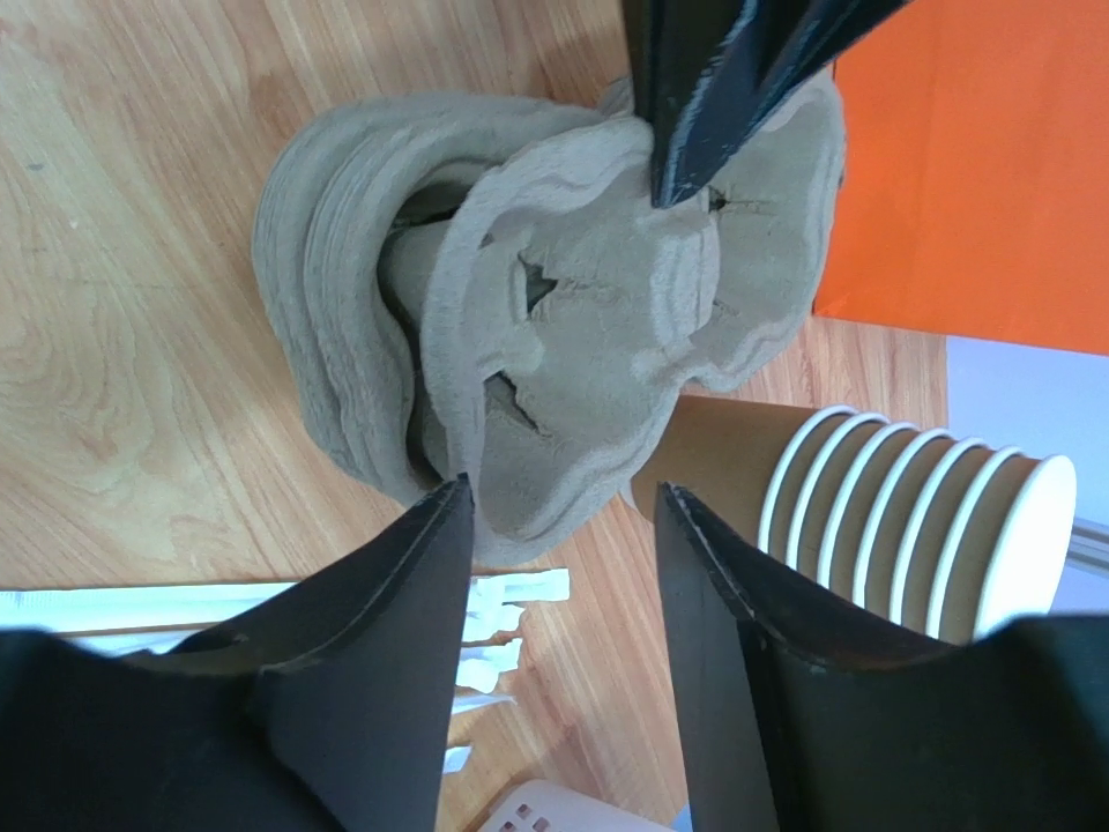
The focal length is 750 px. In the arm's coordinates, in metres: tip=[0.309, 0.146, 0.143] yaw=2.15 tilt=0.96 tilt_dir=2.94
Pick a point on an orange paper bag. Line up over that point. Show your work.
Orange paper bag: pixel (1086, 173)
Going straight down, the gripper lands at: (450, 457)
Gap right in the picture ≈ 0.324 m
Gap up in the picture ≈ 0.071 m
Picture right, in the arm's axes = (cos(yaw), sin(yaw)) = (cos(2.15), sin(2.15)) = (-0.547, 0.837)
Picture up, in the arm's axes = (-sin(yaw), cos(yaw)) = (-0.837, -0.547)
Move = gap right × picture right + gap up × picture up = 0.324 × (-0.547, 0.837) + 0.071 × (-0.837, -0.547) = (-0.237, 0.232) m
New position = tip + move = (0.309, 0.146) + (-0.237, 0.232) = (0.072, 0.378) m
Length of the move = √((-0.237)² + 0.232²) = 0.332 m
Lined up already (within 0.02 m)? 0.332 ≥ 0.02, so no
